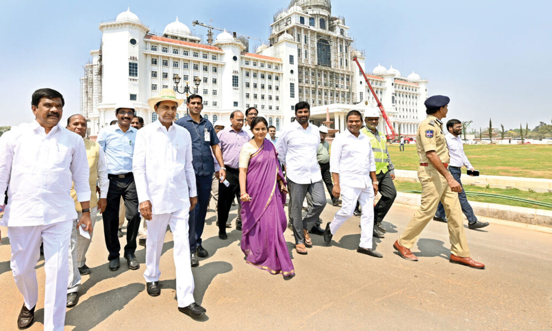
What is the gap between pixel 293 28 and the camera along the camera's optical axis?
6338cm

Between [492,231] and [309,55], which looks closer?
[492,231]

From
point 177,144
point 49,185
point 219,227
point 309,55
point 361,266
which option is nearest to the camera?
point 49,185

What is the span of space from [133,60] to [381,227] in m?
48.7

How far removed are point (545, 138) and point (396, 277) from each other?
215 ft

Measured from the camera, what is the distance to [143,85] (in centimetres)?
4641

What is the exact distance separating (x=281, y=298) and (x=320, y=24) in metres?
75.1

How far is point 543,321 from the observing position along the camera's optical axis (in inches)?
92.9

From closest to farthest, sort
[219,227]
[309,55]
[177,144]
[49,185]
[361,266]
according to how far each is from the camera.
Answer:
[49,185] → [177,144] → [361,266] → [219,227] → [309,55]

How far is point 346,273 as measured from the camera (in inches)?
133

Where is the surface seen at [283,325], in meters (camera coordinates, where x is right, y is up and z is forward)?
(0.06, -1.26, 2.36)

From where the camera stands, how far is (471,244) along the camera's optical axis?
434 centimetres

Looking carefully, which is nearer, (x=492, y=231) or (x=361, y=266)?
(x=361, y=266)

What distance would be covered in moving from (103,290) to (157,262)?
664mm

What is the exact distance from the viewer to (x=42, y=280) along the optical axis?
11.0 ft

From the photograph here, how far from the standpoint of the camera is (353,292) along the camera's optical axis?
2.90 m

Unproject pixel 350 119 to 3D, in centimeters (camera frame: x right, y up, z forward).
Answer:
(105, 64, 421)

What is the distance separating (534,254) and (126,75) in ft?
164

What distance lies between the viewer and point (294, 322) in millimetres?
2410

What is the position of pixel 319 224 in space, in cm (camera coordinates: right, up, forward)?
(76, -104, 527)

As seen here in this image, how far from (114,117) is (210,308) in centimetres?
4677

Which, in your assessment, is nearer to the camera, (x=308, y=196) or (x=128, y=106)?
(x=128, y=106)

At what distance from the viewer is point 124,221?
6.44m
